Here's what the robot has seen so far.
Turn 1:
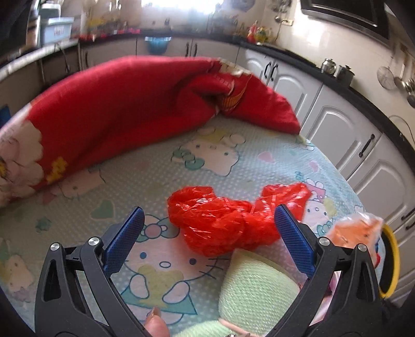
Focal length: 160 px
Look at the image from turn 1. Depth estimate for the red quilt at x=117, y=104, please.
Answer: The red quilt at x=117, y=104 sits about 0.169 metres away.
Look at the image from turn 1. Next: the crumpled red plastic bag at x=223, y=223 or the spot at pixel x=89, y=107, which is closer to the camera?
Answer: That's the crumpled red plastic bag at x=223, y=223.
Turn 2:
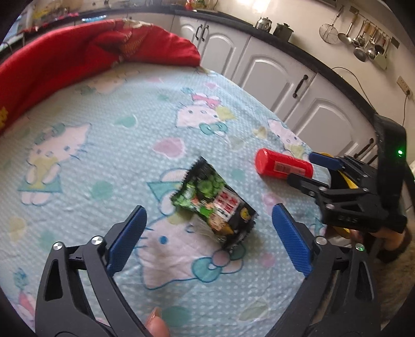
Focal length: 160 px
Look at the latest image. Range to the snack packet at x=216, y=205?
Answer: Roughly 0.136 metres from the viewpoint.
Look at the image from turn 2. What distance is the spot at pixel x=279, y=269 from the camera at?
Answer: 0.125 metres or so.
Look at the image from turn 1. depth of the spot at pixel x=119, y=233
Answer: It's roughly 0.075 metres from the lens.
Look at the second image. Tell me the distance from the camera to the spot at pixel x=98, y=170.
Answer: Somewhere near 0.133 metres.
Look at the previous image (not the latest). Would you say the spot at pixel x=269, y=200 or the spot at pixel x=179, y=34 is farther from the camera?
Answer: The spot at pixel x=179, y=34 is the farther one.
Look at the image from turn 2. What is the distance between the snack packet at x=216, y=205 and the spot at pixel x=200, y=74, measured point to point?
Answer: Around 0.307 metres, point to point.
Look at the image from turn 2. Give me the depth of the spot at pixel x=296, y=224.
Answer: Looks like 0.085 metres.
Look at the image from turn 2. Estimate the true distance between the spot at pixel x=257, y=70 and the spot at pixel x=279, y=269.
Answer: Just about 0.849 metres.
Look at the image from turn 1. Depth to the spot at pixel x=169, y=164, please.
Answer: Roughly 0.213 metres.
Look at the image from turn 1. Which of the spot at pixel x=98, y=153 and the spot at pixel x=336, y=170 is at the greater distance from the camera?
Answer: That's the spot at pixel x=336, y=170.
